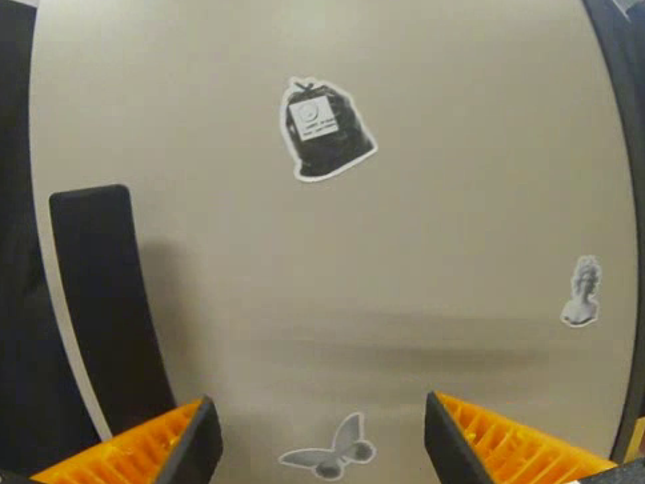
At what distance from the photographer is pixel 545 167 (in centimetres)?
21.6

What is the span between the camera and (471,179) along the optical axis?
0.21m

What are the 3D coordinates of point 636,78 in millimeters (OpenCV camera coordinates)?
(894, -518, 918)

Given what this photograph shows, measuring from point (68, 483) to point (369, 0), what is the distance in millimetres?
266

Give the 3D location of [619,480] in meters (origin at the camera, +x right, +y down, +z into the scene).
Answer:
(0.065, 0.062, 0.065)

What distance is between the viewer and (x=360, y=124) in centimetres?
20.2

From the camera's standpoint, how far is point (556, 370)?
22.1 cm

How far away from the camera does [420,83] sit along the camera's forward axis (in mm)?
206

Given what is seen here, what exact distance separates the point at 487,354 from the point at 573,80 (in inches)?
7.55

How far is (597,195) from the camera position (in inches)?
8.71

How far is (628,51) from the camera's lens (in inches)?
36.53

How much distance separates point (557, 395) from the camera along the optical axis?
22.2 centimetres

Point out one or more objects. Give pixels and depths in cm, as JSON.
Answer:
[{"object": "tall cream cabinet door", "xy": [329, 256], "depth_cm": 20.2}]

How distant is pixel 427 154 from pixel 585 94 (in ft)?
0.40

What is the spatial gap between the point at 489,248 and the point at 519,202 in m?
0.03
